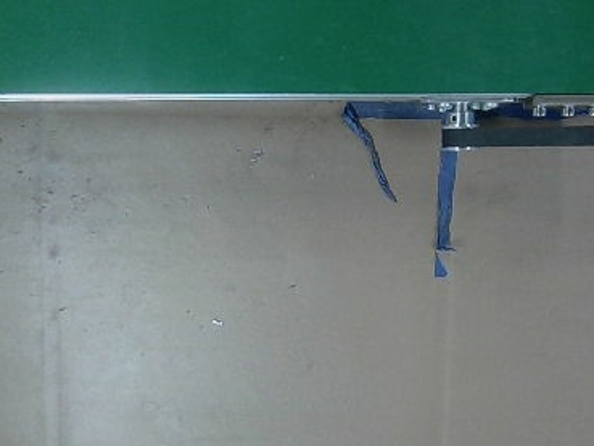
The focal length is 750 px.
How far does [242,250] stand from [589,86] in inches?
8.79

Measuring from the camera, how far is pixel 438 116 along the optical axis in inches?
17.76

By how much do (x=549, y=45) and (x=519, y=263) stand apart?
0.456 ft

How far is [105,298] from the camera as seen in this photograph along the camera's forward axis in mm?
479

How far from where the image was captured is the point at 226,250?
470 mm

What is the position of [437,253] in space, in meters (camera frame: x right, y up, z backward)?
(0.086, -0.019, -0.458)

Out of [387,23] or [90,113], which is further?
[90,113]

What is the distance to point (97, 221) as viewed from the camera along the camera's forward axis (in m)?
0.476

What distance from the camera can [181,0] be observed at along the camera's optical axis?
0.391 metres

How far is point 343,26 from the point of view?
38.4cm

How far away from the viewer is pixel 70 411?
48.7 cm

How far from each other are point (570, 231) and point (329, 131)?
160 mm

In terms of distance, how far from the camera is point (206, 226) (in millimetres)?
470

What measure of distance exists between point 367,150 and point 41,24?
19.3 cm

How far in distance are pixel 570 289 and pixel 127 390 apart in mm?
286

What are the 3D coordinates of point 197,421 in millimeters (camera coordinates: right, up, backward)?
(-64, -127, -480)

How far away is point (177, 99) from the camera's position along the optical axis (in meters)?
0.394

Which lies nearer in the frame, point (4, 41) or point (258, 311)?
point (4, 41)

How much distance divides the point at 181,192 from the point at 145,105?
5.7cm

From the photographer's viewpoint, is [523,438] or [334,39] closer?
[334,39]

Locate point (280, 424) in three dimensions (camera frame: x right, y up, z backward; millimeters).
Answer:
(-10, -128, -475)
